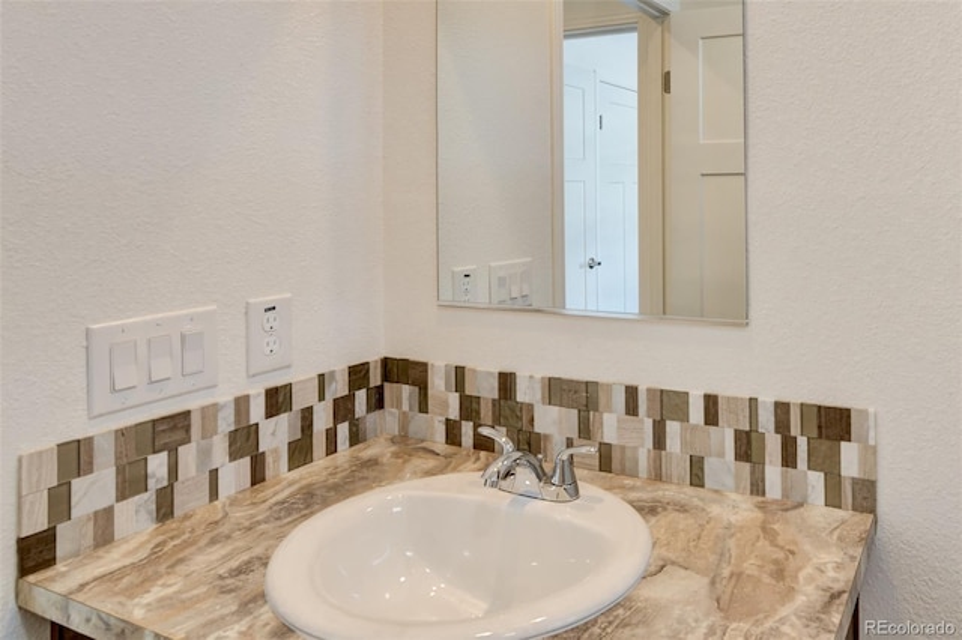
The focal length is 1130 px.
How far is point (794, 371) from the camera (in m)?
1.466
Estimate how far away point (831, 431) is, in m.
1.443
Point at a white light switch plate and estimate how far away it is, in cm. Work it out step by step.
Location: (149, 359)
Opposite edges: (87, 382), (215, 334)
Size in pixels = √((215 - 87)² + (382 - 334)²) = 137 px
Actual size ≈ 16.6 cm
Distance = focal length · actual size / size in pixels = 1130 · 16.6 / 137 = 136.9 cm
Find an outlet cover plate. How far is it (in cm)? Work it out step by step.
Location: (269, 334)
Opposite edges: (265, 371), (272, 296)
Size in pixels = √((272 - 265)² + (371 - 296)²) = 75 px
Actual size ≈ 10.4 cm
Distance = focal length · actual size / size in pixels = 1130 · 10.4 / 75 = 156.7 cm
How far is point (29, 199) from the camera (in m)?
1.259
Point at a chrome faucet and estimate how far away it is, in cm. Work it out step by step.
Location: (532, 470)
Opposite edges: (489, 464), (576, 481)
Size in pixels = √((576 - 489)² + (481 - 464)²) = 89 px
Actual size ≈ 11.5 cm
Distance = focal length · actual size / size in pixels = 1130 · 11.5 / 89 = 146.0 cm
